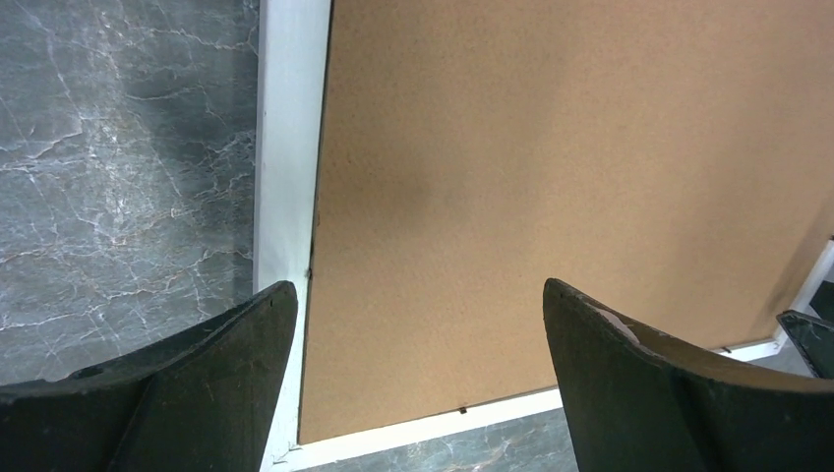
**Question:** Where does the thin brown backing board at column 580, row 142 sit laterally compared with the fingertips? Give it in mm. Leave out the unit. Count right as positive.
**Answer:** 74

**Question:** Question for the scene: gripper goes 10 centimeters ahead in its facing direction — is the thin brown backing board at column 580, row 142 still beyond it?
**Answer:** No

